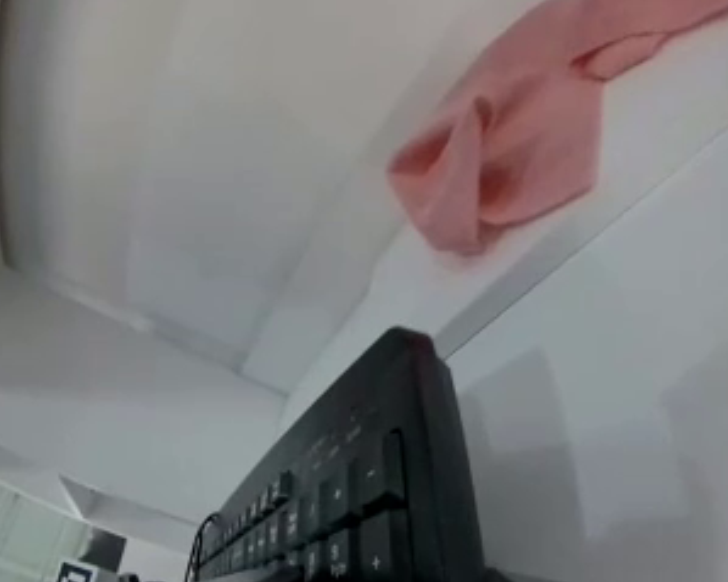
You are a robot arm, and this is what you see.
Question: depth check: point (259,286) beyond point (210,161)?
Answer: Yes.

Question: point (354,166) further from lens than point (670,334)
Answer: Yes.

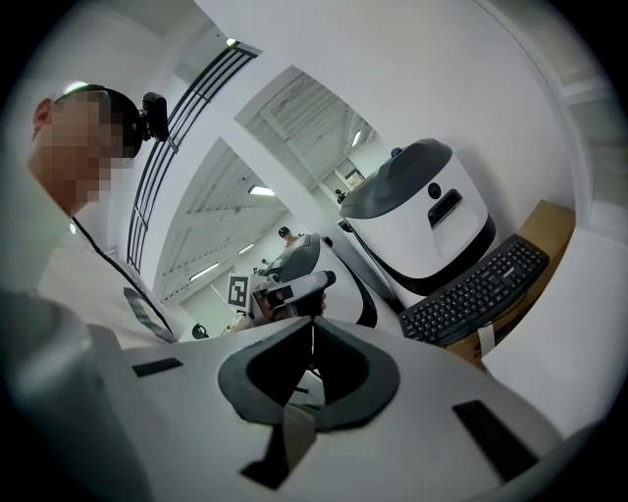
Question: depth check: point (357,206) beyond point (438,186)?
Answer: Yes.

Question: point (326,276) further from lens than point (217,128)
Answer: No.

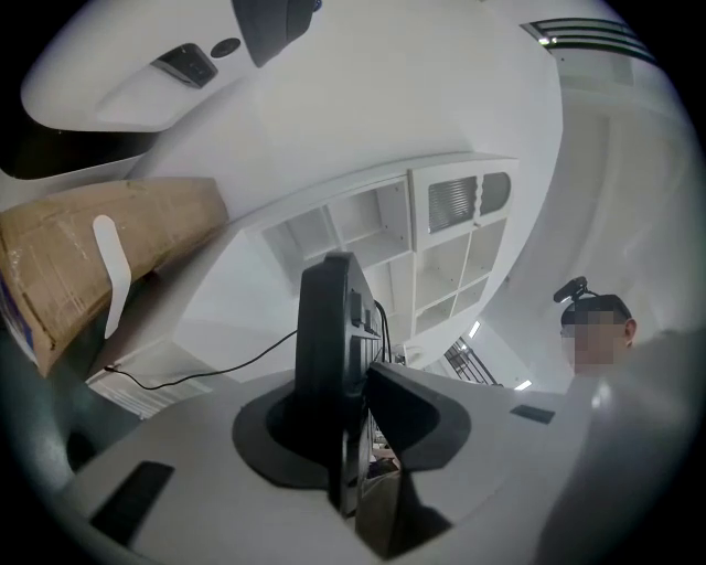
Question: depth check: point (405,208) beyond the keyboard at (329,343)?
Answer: Yes.

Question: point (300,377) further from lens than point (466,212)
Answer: No.

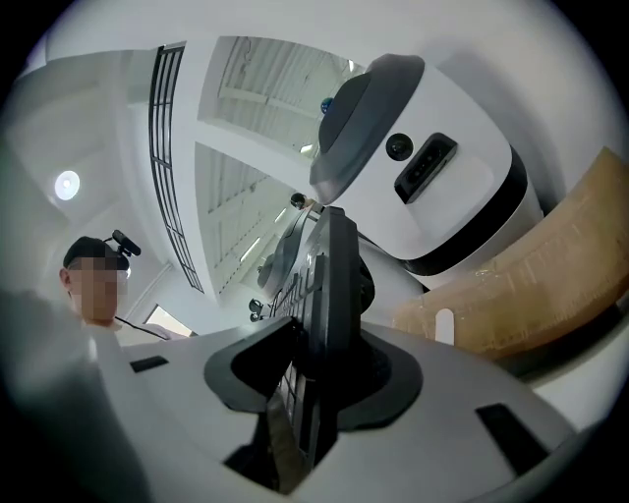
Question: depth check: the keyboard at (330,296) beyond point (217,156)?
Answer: No.

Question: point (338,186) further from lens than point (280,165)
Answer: No.

